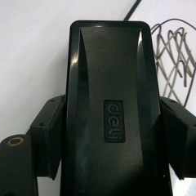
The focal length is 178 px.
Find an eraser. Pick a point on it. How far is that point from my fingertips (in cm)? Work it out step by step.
Where the fingertips would meet: pixel (110, 109), depth ≈ 11.4 cm
Eraser: pixel (111, 114), depth ≈ 8.1 cm
Forward = object depth − fingertip depth = 8.1 − 11.4 = -3.3 cm
Right of the fingertips ≈ -0.2 cm
Down from the fingertips ≈ 0.0 cm
Total distance = √(forward² + right² + down²) = √((-3.3)² + (-0.2)² + 0.0²) = 3.3 cm
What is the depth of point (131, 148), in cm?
7.7
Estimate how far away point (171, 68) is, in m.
0.134
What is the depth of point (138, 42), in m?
0.092
